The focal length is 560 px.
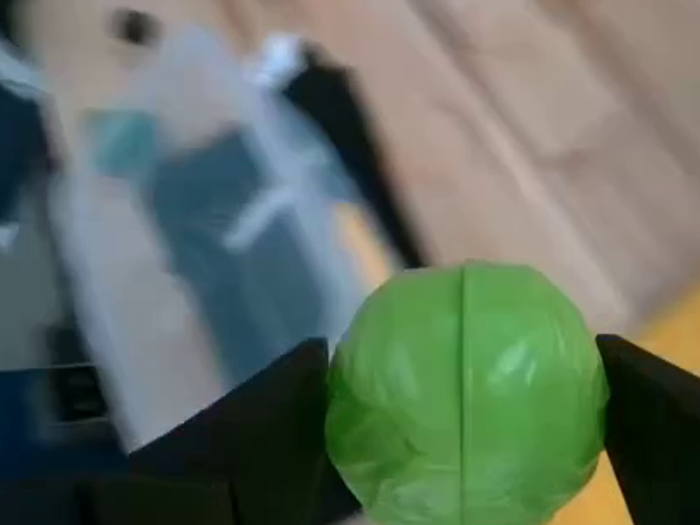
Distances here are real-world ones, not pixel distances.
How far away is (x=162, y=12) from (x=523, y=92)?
0.304m

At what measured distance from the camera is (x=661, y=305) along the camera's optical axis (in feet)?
0.639

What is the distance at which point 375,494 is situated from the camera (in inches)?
3.59

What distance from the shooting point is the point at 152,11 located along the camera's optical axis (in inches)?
17.12

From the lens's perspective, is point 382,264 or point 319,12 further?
point 319,12

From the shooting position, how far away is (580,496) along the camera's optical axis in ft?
0.647

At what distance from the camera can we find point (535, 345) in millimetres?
83

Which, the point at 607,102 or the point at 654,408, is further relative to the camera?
the point at 607,102

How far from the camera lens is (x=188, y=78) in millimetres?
394

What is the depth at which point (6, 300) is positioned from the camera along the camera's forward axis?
262.1 centimetres

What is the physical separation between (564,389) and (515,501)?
0.065 feet

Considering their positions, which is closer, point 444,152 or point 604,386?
point 604,386

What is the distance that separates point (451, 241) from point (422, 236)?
16 mm

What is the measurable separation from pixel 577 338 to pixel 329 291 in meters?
0.204

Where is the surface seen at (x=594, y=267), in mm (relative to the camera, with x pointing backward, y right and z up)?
(-212, 97, -2)

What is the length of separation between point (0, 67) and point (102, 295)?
268 mm

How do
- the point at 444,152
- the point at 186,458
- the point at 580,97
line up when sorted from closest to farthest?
1. the point at 186,458
2. the point at 580,97
3. the point at 444,152

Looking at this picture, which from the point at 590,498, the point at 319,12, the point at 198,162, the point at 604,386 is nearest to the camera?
the point at 604,386

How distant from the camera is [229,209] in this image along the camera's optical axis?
34.3cm

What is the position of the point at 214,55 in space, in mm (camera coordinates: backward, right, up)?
(-379, -88, 135)

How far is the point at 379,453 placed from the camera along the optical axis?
0.288 ft

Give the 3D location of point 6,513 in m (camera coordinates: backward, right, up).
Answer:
(-0.038, -0.022, -0.016)

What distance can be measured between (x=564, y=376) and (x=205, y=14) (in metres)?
0.383
